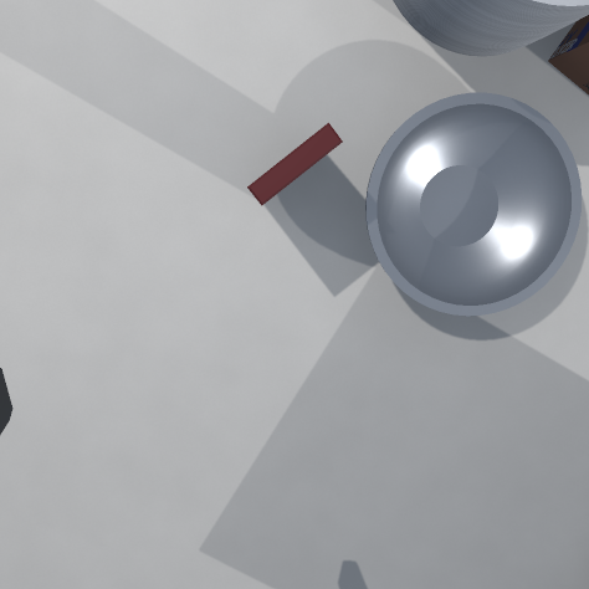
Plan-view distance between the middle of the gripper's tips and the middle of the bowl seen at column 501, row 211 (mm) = 84
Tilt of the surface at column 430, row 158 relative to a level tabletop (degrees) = 26
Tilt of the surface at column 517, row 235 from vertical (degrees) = 61
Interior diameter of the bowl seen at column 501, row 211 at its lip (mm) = 83
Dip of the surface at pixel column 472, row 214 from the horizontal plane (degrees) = 0
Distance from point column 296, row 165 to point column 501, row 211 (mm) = 116
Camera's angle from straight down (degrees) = 10
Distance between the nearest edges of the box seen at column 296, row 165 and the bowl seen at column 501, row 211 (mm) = 19
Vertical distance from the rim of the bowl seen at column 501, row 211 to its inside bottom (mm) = 22
